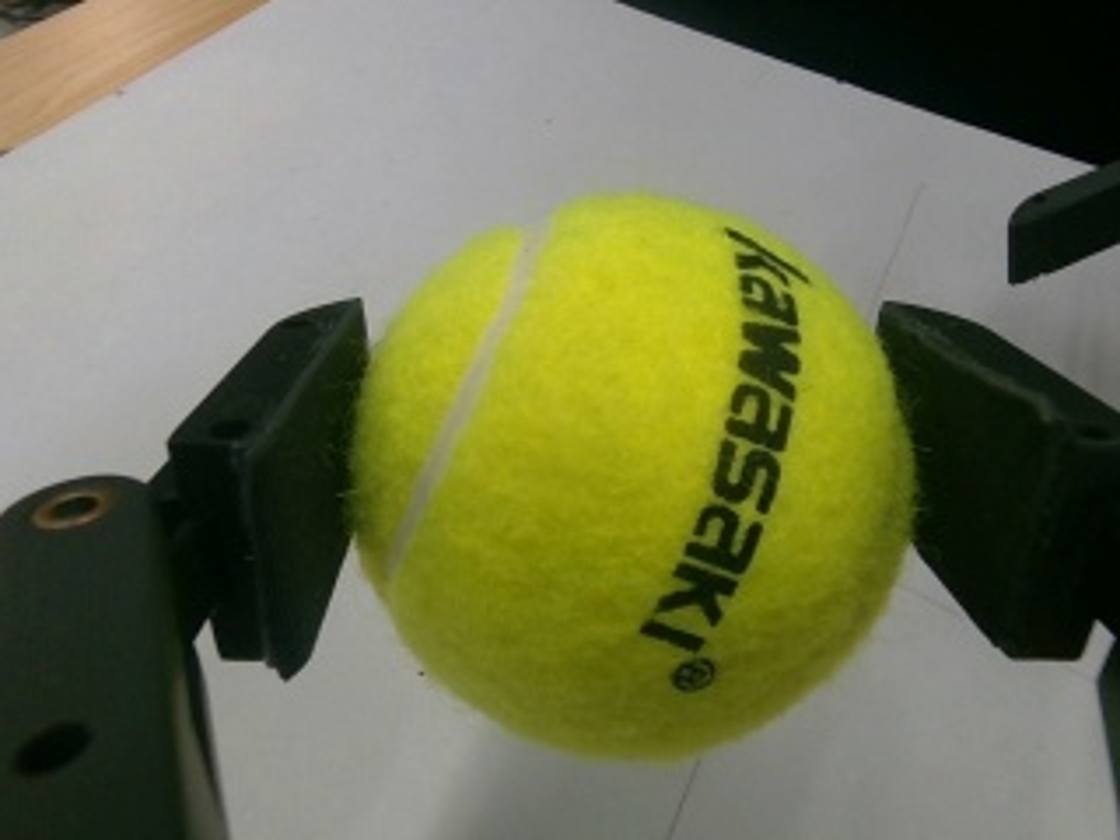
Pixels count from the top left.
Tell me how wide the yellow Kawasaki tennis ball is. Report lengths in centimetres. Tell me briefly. Side to side, the width of the yellow Kawasaki tennis ball is about 6.5 cm.
